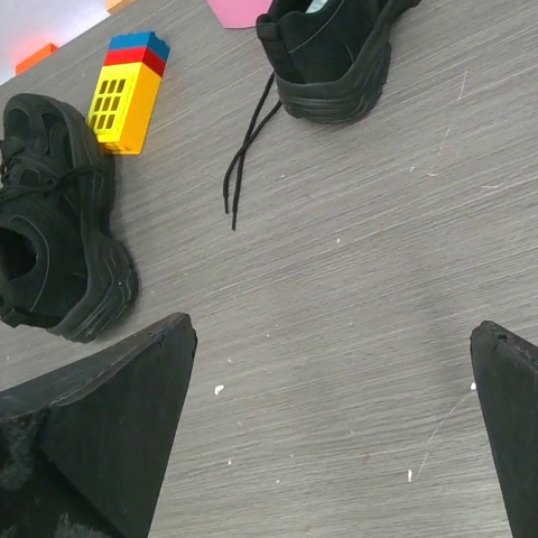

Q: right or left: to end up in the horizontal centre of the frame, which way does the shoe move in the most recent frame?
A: Right
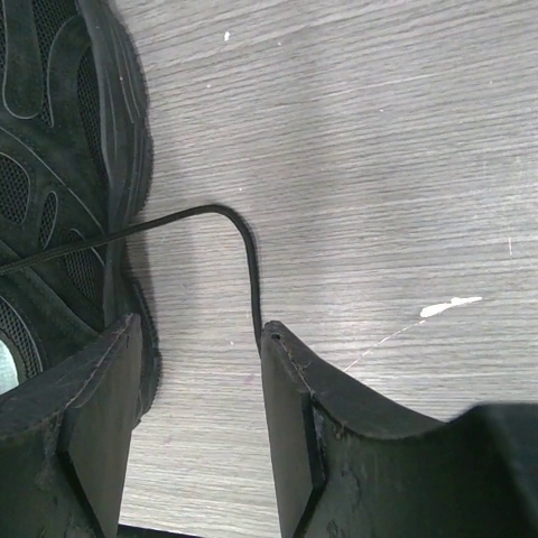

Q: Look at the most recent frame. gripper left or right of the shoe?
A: Right
